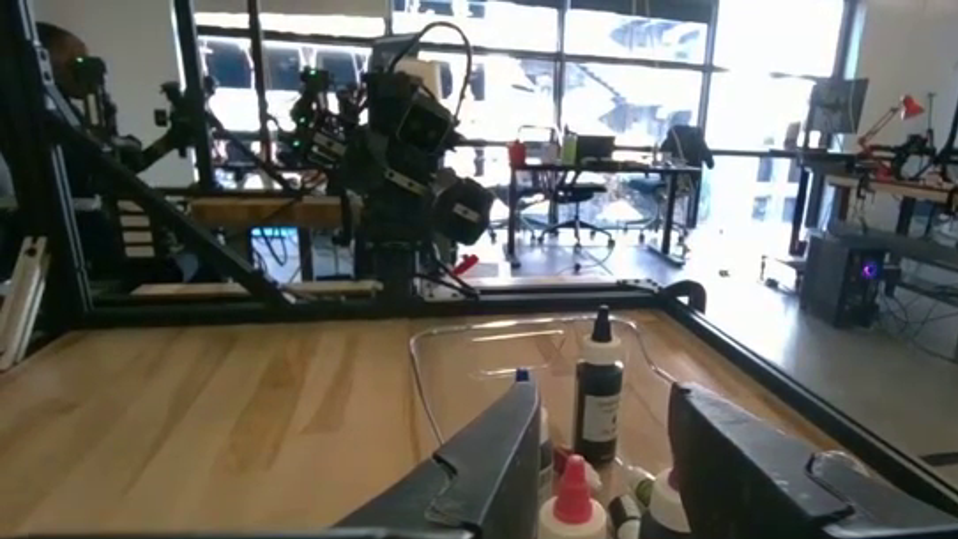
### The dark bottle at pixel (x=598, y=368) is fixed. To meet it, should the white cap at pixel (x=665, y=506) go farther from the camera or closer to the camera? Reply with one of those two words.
farther

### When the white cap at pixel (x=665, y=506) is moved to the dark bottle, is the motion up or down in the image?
up

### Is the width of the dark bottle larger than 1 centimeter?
yes

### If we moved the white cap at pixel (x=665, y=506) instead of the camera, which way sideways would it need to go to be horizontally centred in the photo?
left

